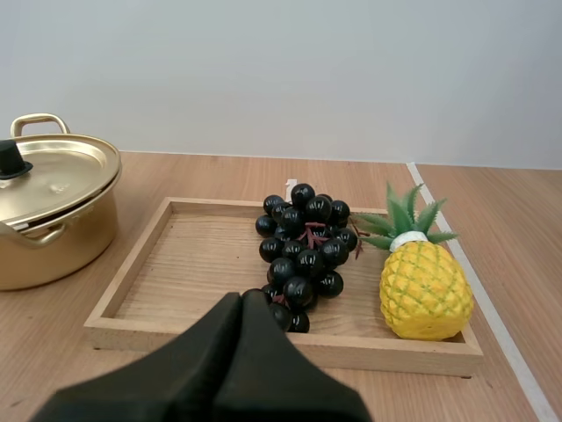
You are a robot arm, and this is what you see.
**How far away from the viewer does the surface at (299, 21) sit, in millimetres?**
Roughly 382 millimetres from the viewpoint.

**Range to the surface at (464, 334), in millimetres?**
I'd estimate 224 millimetres.

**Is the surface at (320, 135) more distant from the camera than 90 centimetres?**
no

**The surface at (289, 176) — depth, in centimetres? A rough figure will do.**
Roughly 45 centimetres from the viewpoint.

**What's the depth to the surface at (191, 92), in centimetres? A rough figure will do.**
It's about 44 centimetres away.

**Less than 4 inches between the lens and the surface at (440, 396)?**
no

